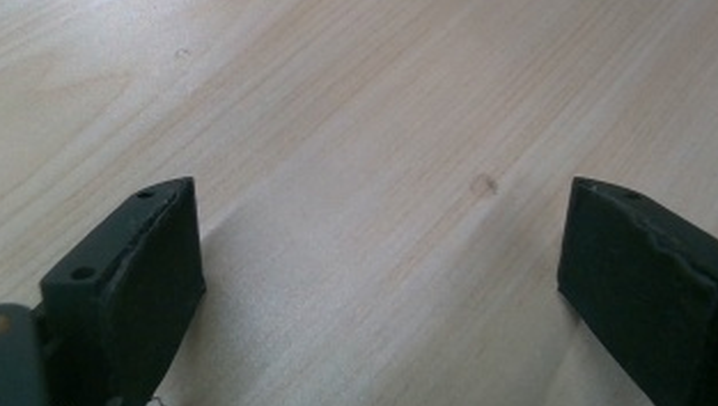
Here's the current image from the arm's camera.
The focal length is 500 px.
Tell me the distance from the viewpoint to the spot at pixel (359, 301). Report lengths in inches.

Estimated at 4 inches.

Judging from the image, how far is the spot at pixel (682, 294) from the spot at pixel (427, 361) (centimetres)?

Approximately 5 centimetres.

